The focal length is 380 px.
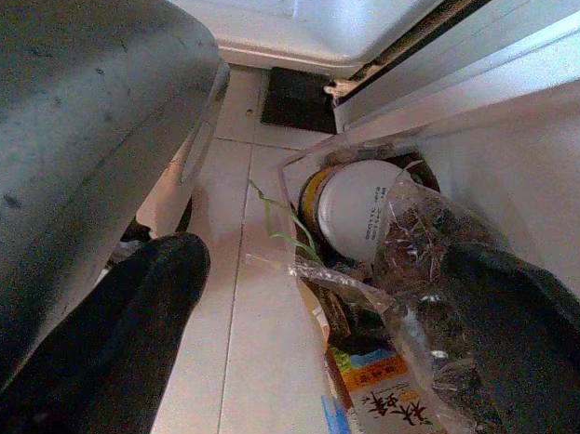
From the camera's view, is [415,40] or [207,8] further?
[207,8]

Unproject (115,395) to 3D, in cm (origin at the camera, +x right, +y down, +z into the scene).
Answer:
(-2.8, 2.9, 6.1)

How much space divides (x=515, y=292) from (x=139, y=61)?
107mm

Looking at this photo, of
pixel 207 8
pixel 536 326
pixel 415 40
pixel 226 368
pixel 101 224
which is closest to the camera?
pixel 536 326

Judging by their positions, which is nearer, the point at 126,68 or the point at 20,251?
the point at 20,251

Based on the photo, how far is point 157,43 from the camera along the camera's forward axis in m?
0.114

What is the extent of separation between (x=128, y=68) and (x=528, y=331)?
10.9 centimetres

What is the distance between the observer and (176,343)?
0.289 ft

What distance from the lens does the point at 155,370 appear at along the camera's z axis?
0.076 meters

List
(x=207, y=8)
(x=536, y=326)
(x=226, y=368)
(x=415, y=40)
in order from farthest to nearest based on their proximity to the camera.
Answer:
(x=226, y=368), (x=207, y=8), (x=415, y=40), (x=536, y=326)

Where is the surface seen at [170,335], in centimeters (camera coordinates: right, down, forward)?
(-2.6, 2.6, 8.3)

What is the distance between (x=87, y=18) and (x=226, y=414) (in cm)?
53.5

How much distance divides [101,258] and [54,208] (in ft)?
0.068

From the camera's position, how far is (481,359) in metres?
0.086

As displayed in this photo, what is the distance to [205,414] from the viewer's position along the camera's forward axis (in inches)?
20.30

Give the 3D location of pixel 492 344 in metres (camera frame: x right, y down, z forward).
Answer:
(0.044, 0.028, 0.081)

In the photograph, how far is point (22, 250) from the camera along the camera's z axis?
69 millimetres

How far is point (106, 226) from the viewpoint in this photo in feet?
0.300

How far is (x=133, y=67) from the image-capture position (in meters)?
0.100

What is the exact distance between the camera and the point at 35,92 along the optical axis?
0.075 m

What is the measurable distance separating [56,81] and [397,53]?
11.39 inches

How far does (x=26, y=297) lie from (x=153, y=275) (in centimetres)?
2.3

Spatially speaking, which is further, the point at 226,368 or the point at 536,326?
the point at 226,368
